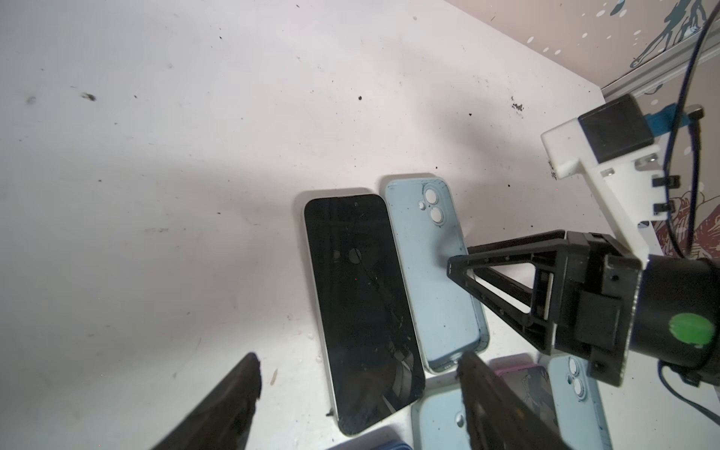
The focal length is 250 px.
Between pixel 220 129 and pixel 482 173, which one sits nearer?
pixel 220 129

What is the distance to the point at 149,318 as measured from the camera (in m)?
0.136

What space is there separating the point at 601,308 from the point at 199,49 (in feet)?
0.992

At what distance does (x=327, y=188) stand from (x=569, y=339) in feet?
0.601

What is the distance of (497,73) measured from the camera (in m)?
0.375

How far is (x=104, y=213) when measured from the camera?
13.9 centimetres

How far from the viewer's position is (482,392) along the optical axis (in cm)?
7.7

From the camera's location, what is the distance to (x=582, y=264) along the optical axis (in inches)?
5.77

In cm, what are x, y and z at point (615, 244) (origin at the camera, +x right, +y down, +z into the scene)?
(15.7, 1.4, 15.4)

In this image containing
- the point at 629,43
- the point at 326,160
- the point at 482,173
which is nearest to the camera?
the point at 326,160

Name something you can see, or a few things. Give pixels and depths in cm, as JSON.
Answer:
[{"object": "case", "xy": [436, 273], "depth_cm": 22.6}, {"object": "phone", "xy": [362, 304], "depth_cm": 18.2}]

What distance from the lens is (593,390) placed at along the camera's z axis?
0.266 metres

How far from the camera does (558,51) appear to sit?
0.482 m

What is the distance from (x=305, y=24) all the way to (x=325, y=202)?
0.170 m

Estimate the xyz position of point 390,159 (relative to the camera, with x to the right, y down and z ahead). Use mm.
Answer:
(31, -53, 239)

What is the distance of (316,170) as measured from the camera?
0.665 feet

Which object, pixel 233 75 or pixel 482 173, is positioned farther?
pixel 482 173

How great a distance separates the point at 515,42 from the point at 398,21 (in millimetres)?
261
